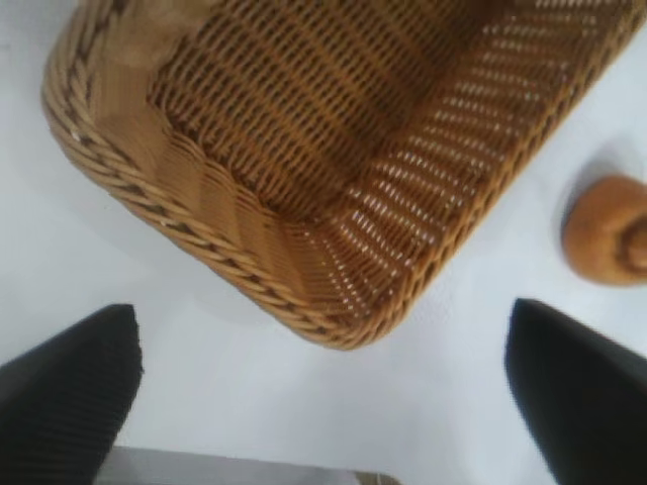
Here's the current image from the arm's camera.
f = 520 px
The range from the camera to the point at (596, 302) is 0.467 meters.
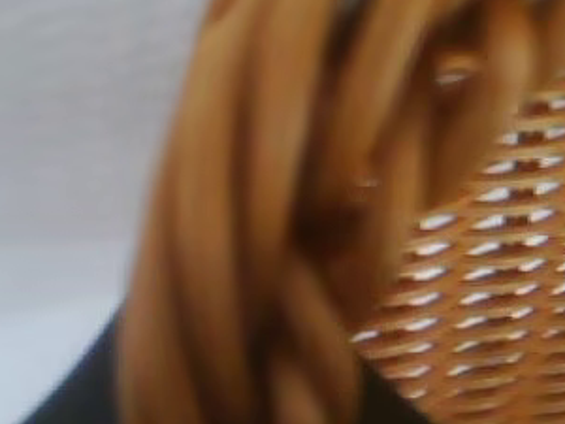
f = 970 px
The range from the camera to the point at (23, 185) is 0.213 meters.
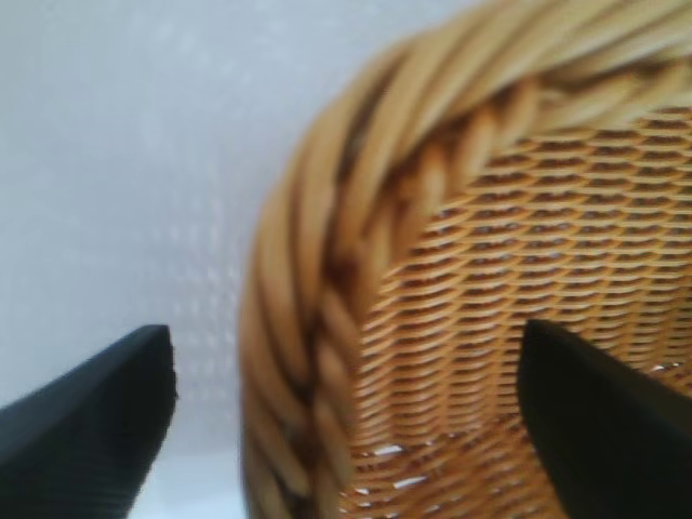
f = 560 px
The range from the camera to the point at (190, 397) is 0.176 meters.
